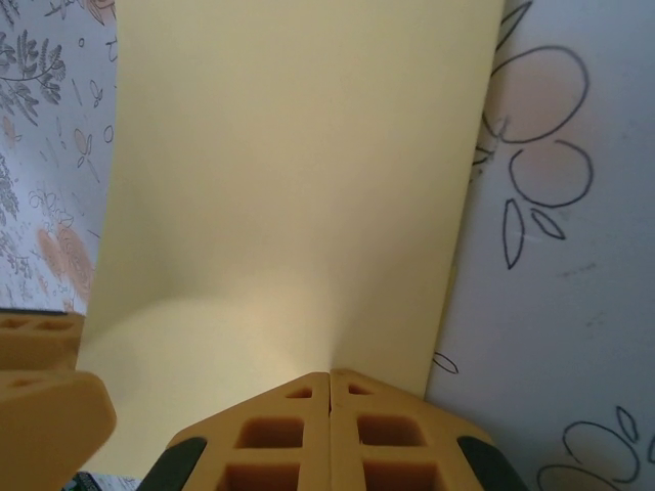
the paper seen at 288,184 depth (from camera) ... 8.1 cm.
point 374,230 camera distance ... 7.1 cm.
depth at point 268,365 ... 10.4 cm.
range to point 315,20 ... 6.6 cm.
